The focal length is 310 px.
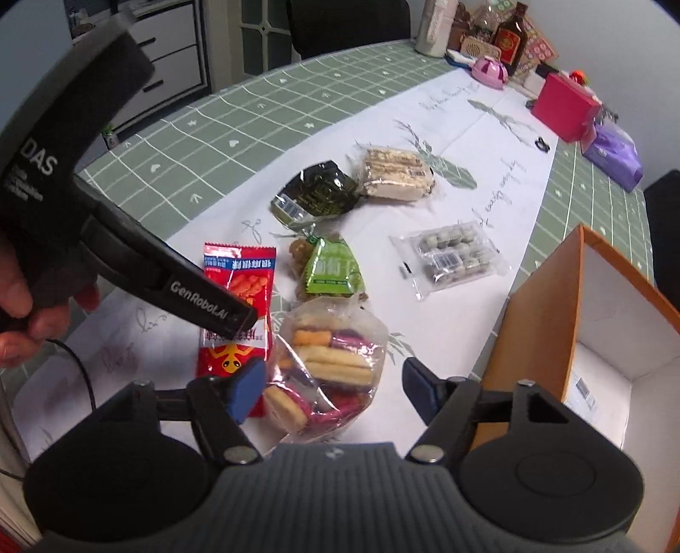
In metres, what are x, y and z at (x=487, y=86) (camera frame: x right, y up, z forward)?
(0.366, 0.480, 0.589)

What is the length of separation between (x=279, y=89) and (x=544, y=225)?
0.459m

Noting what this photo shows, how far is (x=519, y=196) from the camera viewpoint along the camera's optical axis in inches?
14.56

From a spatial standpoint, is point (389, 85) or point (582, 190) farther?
point (389, 85)

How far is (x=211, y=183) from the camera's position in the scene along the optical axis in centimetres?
32.4

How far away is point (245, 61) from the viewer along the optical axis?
60.69 inches

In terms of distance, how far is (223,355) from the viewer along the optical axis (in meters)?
0.220

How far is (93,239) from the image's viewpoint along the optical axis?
8.7 cm

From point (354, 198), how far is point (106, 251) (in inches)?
9.51

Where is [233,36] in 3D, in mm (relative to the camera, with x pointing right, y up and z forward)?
(-610, 1507, 1411)

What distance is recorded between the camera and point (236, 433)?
6.3 cm

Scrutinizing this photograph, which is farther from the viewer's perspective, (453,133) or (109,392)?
(453,133)

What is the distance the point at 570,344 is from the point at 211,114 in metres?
0.504

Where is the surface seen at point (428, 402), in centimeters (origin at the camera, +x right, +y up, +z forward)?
(3.1, -3.8, 9.8)

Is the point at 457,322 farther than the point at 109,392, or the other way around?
the point at 457,322

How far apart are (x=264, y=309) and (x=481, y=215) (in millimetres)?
265

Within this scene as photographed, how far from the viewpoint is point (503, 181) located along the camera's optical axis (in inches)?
15.03

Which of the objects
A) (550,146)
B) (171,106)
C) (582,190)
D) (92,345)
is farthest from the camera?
(171,106)

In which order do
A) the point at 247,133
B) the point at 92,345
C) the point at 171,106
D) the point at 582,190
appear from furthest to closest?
the point at 171,106 > the point at 582,190 > the point at 247,133 > the point at 92,345

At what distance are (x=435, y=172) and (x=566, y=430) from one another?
36.7 cm

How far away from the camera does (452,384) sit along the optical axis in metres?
0.094

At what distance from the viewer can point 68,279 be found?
0.099m

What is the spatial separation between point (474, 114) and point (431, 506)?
2.010 feet
